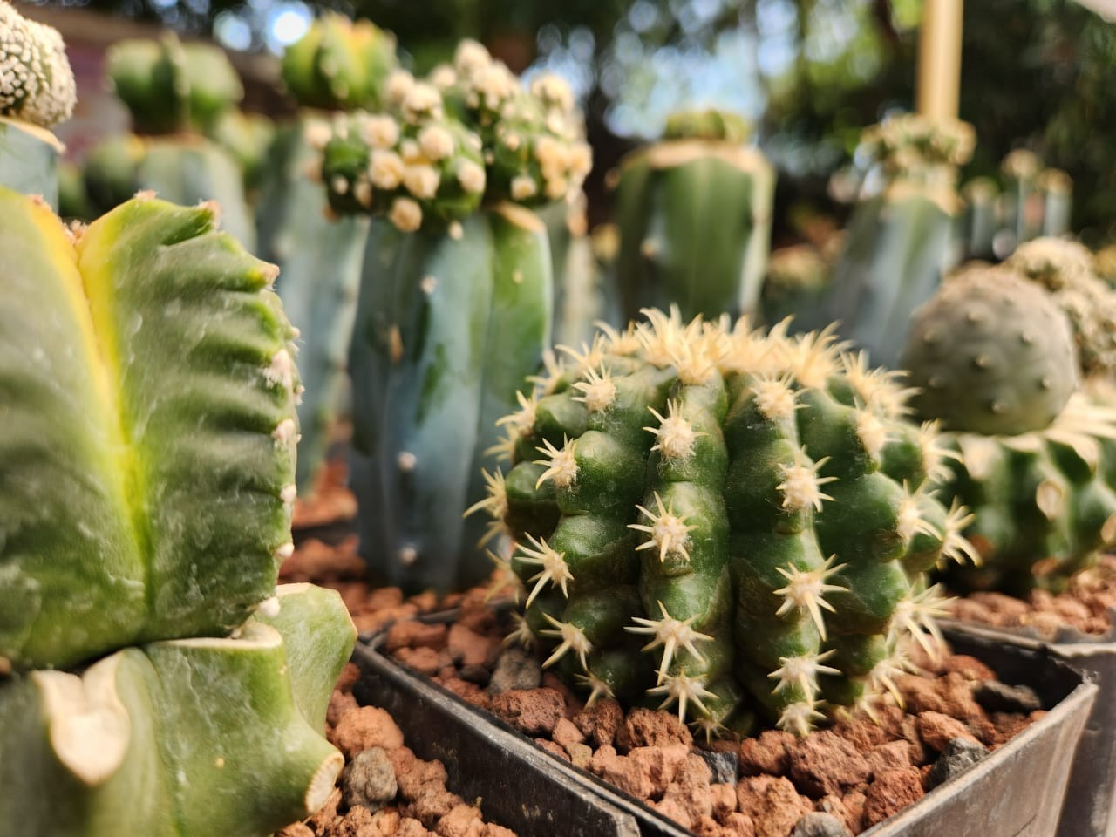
Along whichever side is longest, how long is the spiny cactus located at (446, 296)? I need it in cm. No need to be exact. Answer: ~10 centimetres
Check whether the width of the cactus cluster located at (724, 521) is under 10 centimetres. Answer: yes
distance from the gray pebble located at (955, 761) to the cactus cluster located at (724, 521)? I need it in cm. No need to be exact. Answer: ~5 centimetres
In this picture, how far from the camera is the spiny cactus located at (446, 296)? I need it in cm. No need to be exact. Answer: ~23 centimetres
What's the depth of the gray pebble located at (955, 761) in this frame? I need it in cm. No need to be exact. Answer: ~17 centimetres
